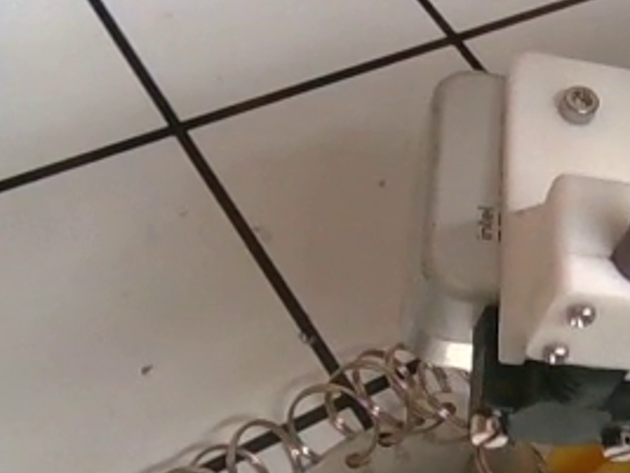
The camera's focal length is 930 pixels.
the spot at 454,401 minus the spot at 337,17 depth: -84 mm
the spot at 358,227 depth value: 273 mm
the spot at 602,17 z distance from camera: 337 mm
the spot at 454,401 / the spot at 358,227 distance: 61 mm
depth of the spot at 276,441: 232 mm
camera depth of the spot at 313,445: 231 mm
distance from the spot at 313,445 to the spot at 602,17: 198 mm
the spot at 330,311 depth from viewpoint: 255 mm
